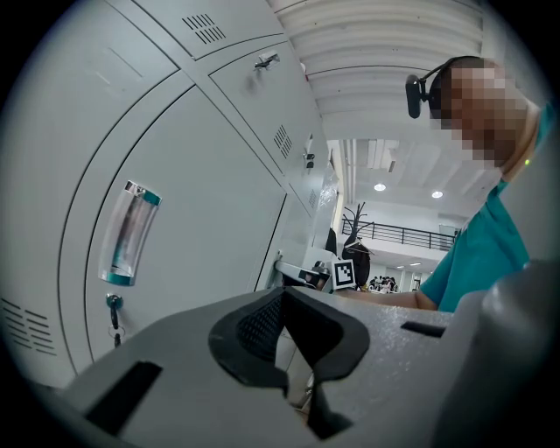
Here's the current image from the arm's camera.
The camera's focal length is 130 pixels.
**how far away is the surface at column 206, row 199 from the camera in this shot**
The camera is separated from the surface at column 206, row 199 by 170 mm.

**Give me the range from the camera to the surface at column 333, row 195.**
In this image, the depth of the surface at column 333, row 195 is roughly 1001 mm.

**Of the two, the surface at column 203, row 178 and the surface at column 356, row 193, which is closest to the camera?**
Checking the surface at column 203, row 178 against the surface at column 356, row 193, the one with less depth is the surface at column 203, row 178.

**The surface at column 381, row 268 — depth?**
The distance between the lens and the surface at column 381, row 268 is 5259 mm.

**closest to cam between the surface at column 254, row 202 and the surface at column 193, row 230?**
In the comparison between the surface at column 254, row 202 and the surface at column 193, row 230, the closer to the camera is the surface at column 193, row 230.

